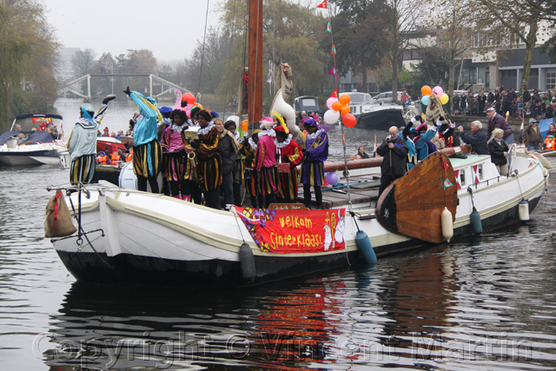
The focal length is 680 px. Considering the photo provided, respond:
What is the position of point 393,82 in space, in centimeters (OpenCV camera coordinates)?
(1059, -936, 6175)

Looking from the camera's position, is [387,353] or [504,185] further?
[504,185]

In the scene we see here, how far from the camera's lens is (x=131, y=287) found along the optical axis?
966 centimetres

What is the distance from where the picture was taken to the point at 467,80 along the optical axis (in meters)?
64.1

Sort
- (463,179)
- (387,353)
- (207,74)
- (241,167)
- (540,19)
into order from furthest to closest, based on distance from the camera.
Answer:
(207,74) > (540,19) > (463,179) > (241,167) > (387,353)

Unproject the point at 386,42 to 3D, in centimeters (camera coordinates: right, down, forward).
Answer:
(946, -1254, 5919)

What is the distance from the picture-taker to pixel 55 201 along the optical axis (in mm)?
8570

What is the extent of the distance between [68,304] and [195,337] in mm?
2371

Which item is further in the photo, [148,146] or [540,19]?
[540,19]

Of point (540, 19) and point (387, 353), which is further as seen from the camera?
point (540, 19)

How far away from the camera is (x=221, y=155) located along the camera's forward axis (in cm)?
1043

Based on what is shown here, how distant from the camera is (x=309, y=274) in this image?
10.6 m

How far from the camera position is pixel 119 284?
9.74 meters

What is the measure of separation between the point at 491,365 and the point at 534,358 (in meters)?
0.53

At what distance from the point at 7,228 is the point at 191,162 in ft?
23.8

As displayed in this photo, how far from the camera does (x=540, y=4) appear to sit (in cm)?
3012

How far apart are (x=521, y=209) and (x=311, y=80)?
43.5 m

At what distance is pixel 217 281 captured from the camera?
373 inches

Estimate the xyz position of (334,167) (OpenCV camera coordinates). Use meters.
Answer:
(1.02, -0.33, 12.15)

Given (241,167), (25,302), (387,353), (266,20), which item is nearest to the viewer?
(387,353)

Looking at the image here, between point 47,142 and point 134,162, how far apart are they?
26828mm

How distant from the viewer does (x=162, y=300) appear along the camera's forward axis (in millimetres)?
9125

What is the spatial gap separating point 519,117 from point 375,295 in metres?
28.5
